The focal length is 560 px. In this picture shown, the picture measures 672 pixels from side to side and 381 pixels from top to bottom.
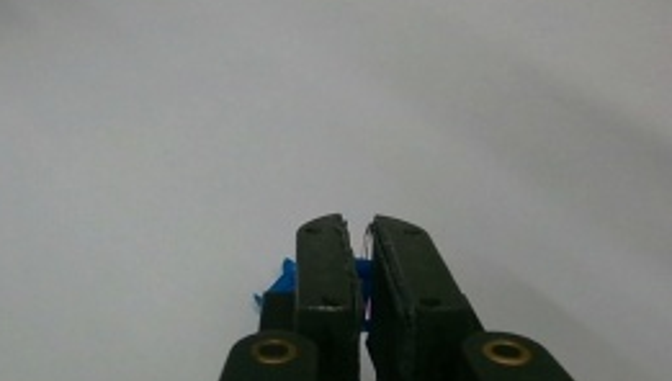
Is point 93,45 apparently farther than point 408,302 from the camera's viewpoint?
Yes

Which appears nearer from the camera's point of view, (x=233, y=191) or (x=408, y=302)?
(x=408, y=302)

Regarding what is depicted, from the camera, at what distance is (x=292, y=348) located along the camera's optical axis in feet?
0.233

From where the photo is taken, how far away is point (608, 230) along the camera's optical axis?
14.5 centimetres

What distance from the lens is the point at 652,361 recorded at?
0.125 meters

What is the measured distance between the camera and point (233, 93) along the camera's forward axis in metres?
0.179

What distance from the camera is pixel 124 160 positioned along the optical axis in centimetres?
16.5

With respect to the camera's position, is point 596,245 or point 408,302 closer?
point 408,302

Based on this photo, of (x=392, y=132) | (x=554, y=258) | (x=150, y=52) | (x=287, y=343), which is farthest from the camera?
(x=150, y=52)

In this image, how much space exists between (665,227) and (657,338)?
31 mm

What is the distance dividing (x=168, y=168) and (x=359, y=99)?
2.42 inches

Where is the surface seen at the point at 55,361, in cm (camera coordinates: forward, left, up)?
(12.9, 6.8, -4.1)

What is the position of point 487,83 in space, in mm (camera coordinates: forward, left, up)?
(177, -46, 33)

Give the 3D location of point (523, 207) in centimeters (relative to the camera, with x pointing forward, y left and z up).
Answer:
(15.0, -4.9, -0.5)

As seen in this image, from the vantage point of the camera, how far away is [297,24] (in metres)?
0.197

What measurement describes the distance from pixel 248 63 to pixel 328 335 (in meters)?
0.129

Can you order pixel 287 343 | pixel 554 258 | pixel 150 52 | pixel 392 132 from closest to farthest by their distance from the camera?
pixel 287 343
pixel 554 258
pixel 392 132
pixel 150 52

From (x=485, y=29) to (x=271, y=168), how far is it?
8.8 centimetres

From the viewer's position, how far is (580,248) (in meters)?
0.142

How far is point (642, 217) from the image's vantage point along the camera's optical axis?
5.78 inches

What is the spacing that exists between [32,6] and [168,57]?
0.220 feet

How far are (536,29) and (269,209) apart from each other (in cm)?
10.8

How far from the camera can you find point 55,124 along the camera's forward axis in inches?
6.88
